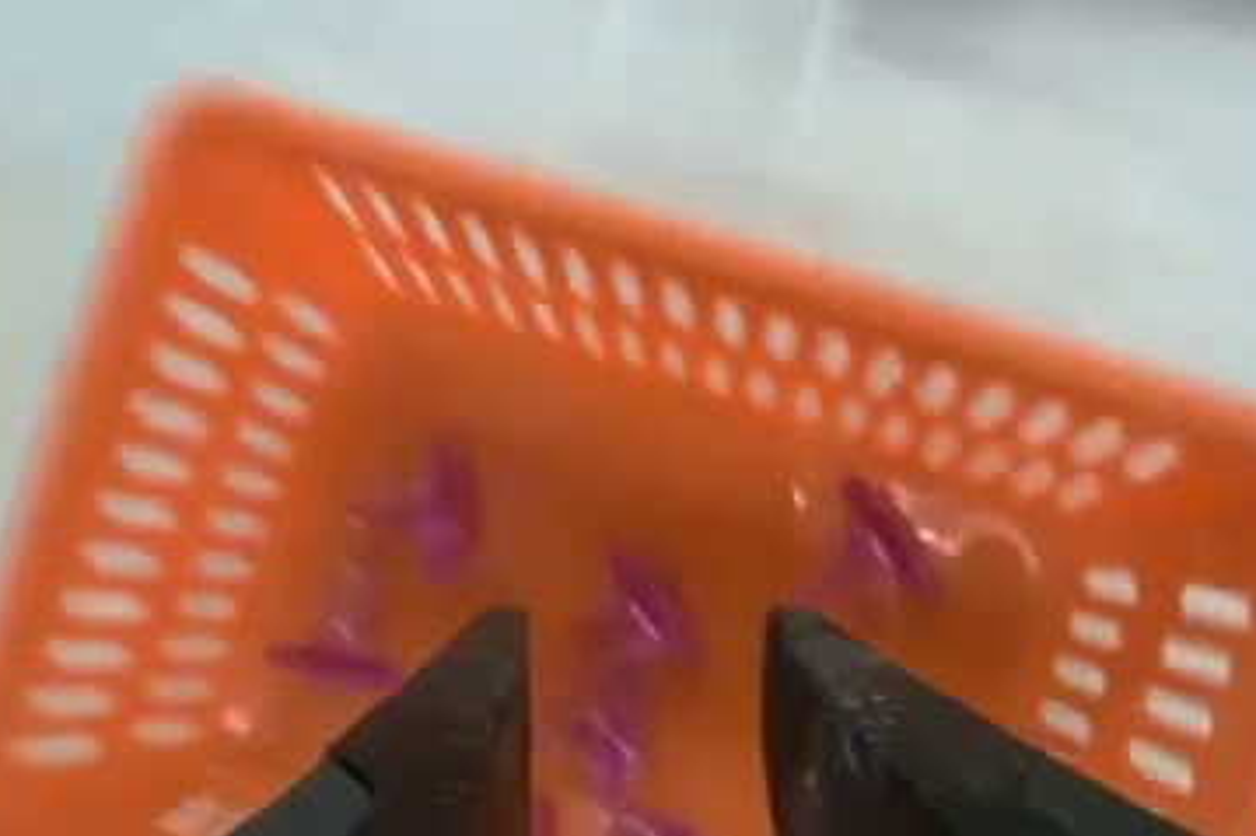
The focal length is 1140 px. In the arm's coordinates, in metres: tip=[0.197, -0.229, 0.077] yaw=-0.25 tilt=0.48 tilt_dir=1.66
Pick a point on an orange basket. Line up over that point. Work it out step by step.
Orange basket: at (746, 292)
Spot straight below the gripper: (709, 636)
Offset right in the image ~ 0.007 m
Offset up in the image ~ 0.044 m
Image right, in the arm's axes = (cos(yaw), sin(yaw)) = (cos(-0.25), sin(-0.25)) = (0.969, -0.247)
Image up, in the arm's axes = (-sin(yaw), cos(yaw)) = (0.247, 0.969)
Move = offset right * image right + offset up * image up = 0.007 * (0.969, -0.247) + 0.044 * (0.247, 0.969) = (0.018, 0.041) m
Goal = tip + move = (0.197, -0.229) + (0.018, 0.041) = (0.215, -0.188) m
Length of the move = sqrt(0.018**2 + 0.041**2) = 0.045 m
Lined up already (within 0.02 m)? 0.045 >= 0.02, so no
